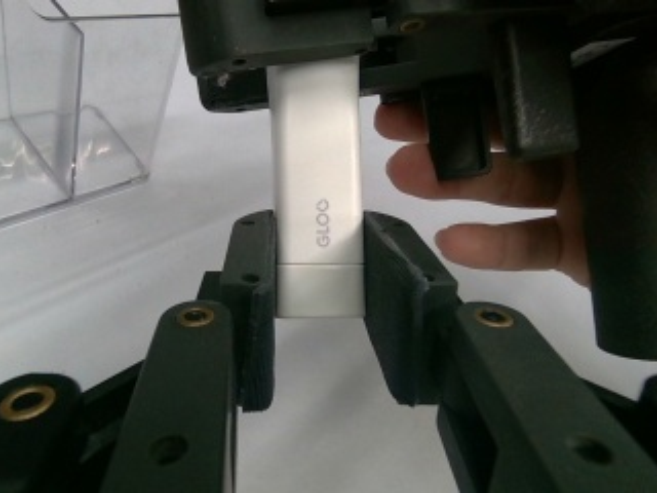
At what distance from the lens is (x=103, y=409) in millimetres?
63

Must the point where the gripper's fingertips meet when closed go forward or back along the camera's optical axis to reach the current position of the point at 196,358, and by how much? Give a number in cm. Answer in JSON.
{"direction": "back", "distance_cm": 5.2}

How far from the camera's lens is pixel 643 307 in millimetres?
141

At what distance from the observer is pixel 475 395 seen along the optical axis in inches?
2.63

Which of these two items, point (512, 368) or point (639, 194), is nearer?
point (512, 368)

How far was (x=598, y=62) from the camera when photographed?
139 millimetres

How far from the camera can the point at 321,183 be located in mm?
106

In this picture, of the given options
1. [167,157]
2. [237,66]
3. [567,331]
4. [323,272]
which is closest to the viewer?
[237,66]

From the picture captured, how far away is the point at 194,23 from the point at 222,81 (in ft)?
0.105

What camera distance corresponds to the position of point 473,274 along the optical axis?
29.3cm

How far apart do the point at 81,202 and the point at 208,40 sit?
0.141 m

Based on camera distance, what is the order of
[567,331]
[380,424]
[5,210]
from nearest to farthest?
[5,210] < [380,424] < [567,331]

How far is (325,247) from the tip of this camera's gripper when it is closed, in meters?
0.010

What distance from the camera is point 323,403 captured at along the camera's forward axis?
186 millimetres

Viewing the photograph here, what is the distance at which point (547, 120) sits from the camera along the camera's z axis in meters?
0.121

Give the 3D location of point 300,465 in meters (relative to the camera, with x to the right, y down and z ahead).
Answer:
(-0.011, 0.082, 0.166)

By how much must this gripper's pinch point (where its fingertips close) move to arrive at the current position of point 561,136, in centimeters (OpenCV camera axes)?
(6.2, -3.7, 0.9)

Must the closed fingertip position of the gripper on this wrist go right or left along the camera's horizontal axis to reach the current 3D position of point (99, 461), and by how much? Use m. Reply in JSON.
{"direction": "left", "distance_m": 0.031}

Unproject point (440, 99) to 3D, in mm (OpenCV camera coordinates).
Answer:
(39, -51, 160)

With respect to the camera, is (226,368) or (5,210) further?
(5,210)

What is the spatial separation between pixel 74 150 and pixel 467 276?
23.0cm

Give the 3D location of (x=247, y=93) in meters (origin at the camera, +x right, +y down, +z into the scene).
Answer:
(-0.022, -0.041, 0.117)

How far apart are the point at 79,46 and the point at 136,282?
0.298 ft

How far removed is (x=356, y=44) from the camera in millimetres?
89

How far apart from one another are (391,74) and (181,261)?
118 millimetres

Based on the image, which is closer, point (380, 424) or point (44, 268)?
point (44, 268)

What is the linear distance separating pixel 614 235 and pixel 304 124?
0.103 meters
